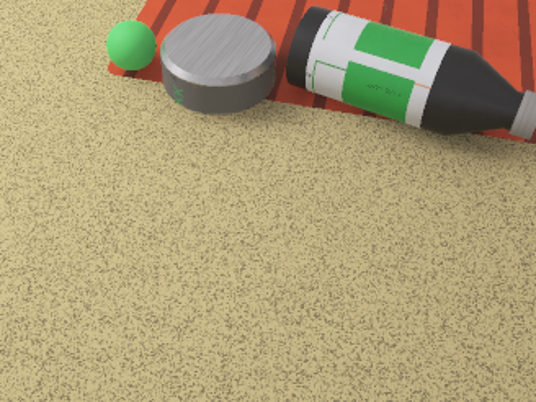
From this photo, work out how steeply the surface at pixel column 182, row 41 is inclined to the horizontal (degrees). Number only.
0

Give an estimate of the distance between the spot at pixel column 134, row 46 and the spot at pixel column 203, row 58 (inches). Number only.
2.2

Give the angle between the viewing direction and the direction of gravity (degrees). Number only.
40

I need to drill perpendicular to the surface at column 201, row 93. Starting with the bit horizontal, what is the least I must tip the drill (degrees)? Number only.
0

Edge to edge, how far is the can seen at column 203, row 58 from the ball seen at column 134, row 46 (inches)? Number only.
0.3

